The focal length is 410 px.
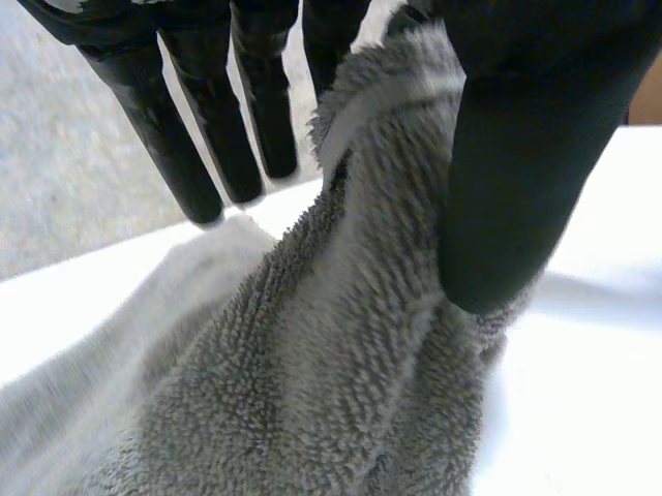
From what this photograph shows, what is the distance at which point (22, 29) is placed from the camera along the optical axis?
0.560 metres

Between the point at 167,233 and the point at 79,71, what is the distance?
270mm

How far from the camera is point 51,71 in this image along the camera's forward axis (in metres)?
0.584

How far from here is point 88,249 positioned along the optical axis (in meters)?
0.661

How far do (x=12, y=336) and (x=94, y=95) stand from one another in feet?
1.222

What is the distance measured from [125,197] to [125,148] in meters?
0.080

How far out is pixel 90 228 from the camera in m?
0.656

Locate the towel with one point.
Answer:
(340, 393)

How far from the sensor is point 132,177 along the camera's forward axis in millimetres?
665

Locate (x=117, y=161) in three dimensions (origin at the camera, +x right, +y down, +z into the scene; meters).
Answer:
(-0.346, -0.145, 0.650)

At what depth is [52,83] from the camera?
588 mm

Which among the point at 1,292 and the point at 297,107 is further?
the point at 297,107

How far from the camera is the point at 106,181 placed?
2.130 feet

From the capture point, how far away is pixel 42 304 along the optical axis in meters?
0.512

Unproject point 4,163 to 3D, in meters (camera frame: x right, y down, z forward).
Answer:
(-0.478, -0.128, 0.588)

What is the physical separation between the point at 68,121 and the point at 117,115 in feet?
0.223
